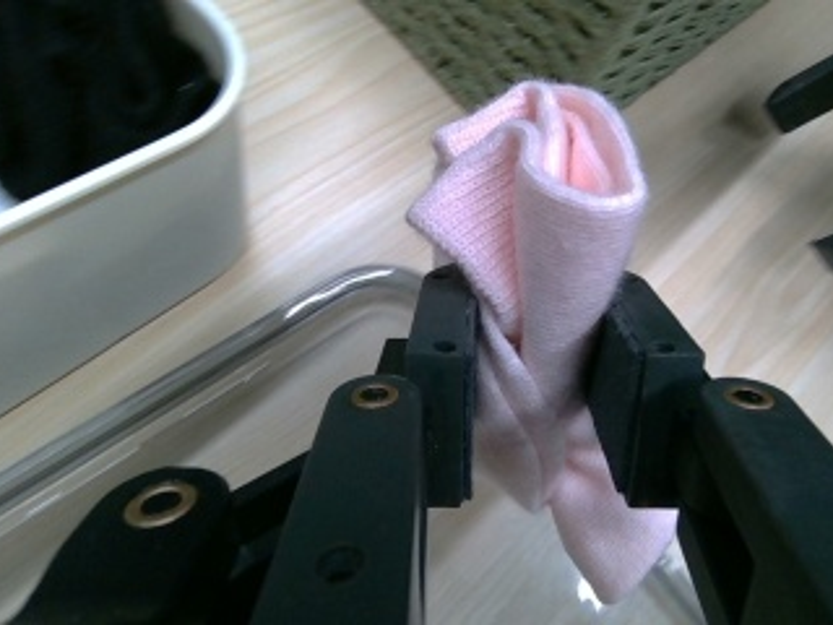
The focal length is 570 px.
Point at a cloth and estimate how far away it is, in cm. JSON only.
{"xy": [524, 214], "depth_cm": 8.3}
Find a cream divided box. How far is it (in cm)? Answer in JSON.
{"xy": [71, 266], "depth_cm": 12.4}
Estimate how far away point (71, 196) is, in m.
0.106
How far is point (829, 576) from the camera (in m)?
0.048
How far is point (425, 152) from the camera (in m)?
0.227
